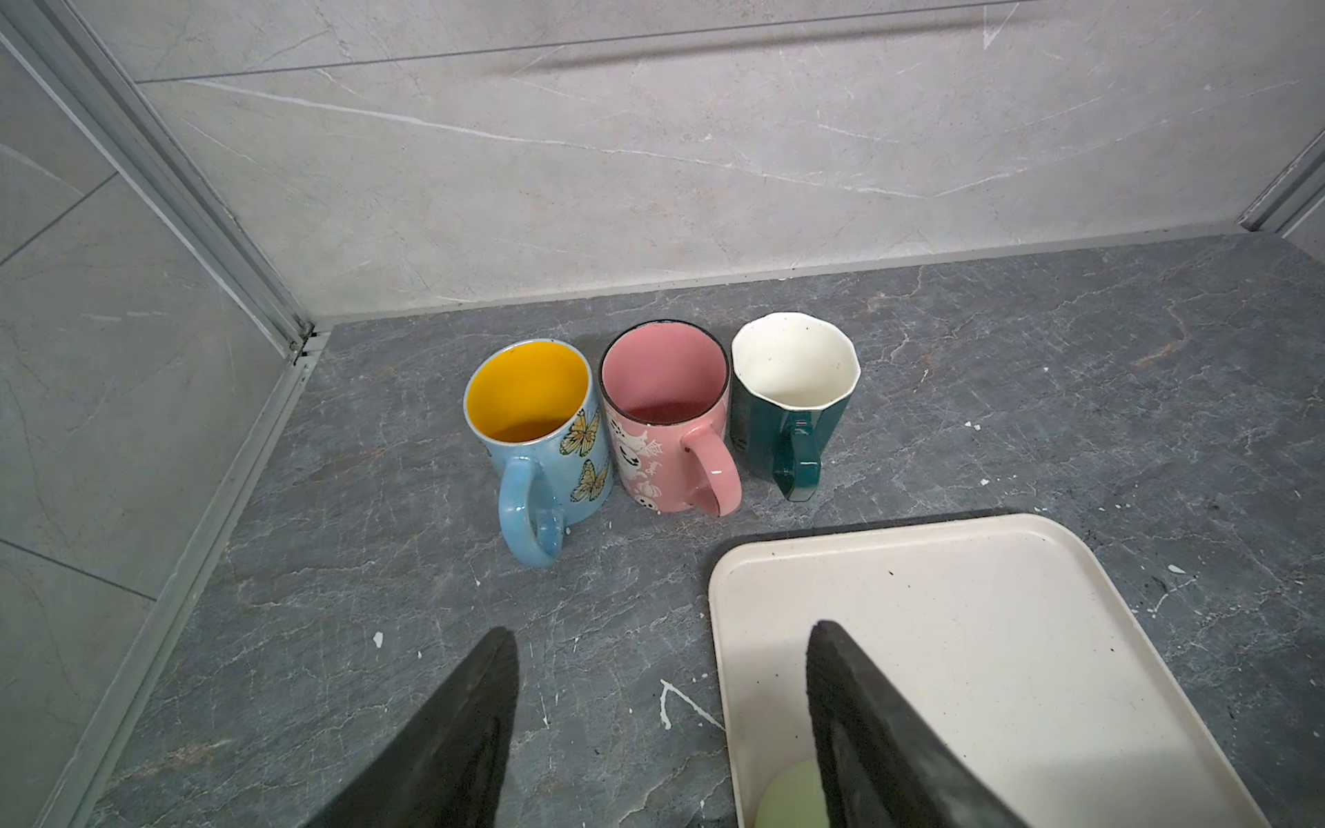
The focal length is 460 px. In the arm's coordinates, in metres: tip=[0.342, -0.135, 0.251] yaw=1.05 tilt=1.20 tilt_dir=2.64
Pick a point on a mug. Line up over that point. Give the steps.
Mug: at (531, 401)
Where the gripper would land: (682, 779)
Error right in the image: about -0.104 m
Error up in the image: about 0.209 m
Image right, in the arm's axes = (cos(yaw), sin(yaw)) = (cos(1.05), sin(1.05)) = (0.498, 0.867)
Image up, in the arm's axes = (-sin(yaw), cos(yaw)) = (-0.867, 0.498)
Move = error right * image right + error up * image up = -0.104 * (0.498, 0.867) + 0.209 * (-0.867, 0.498) = (-0.233, 0.014) m
New position = tip + move = (0.342, -0.135) + (-0.233, 0.014) = (0.109, -0.121) m
Distance to move = sqrt((-0.233)^2 + 0.014^2) = 0.233 m
Already lined up (within 0.02 m)? 0.233 >= 0.02, so no
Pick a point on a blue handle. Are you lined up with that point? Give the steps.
Blue handle: at (535, 547)
Where the gripper would land: (682, 779)
Error right in the image: about -0.083 m
Error up in the image: about 0.101 m
Image right, in the arm's axes = (cos(yaw), sin(yaw)) = (cos(1.05), sin(1.05)) = (0.498, 0.867)
Image up, in the arm's axes = (-sin(yaw), cos(yaw)) = (-0.867, 0.498)
Move = error right * image right + error up * image up = -0.083 * (0.498, 0.867) + 0.101 * (-0.867, 0.498) = (-0.129, -0.022) m
New position = tip + move = (0.342, -0.135) + (-0.129, -0.022) = (0.213, -0.157) m
Distance to move = sqrt((-0.129)^2 + (-0.022)^2) = 0.131 m
Lined up (within 0.02 m)? 0.131 >= 0.02, so no
